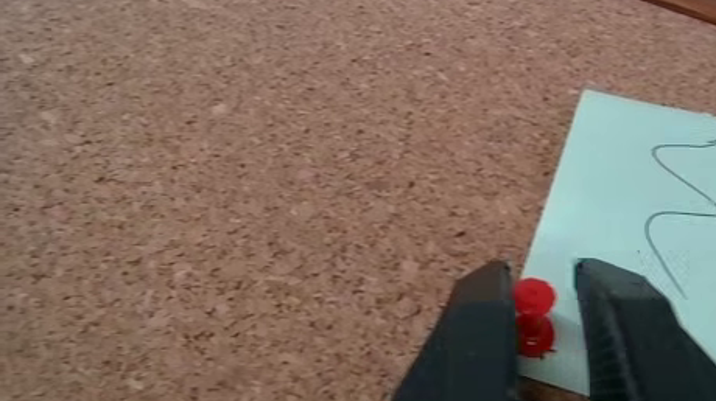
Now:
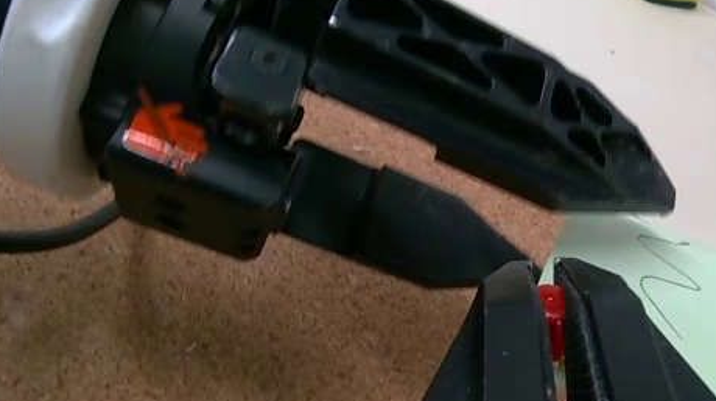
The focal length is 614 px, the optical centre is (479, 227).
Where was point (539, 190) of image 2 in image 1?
moved
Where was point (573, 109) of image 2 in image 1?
moved
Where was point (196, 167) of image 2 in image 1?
out of view
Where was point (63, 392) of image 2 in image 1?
out of view
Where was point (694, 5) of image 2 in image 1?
out of view
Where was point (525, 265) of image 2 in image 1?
on the gripper
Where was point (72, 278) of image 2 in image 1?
out of view
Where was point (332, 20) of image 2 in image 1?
out of view
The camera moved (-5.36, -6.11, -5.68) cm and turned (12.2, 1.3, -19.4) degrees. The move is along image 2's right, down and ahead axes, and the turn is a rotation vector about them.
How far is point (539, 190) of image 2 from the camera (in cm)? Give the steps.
Same point in image 1: it moved, so can't triangulate
Depth by eye ≈ 12.1 cm
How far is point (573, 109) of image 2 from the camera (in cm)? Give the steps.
Same point in image 1: it moved, so can't triangulate
Depth by eye ≈ 12.1 cm
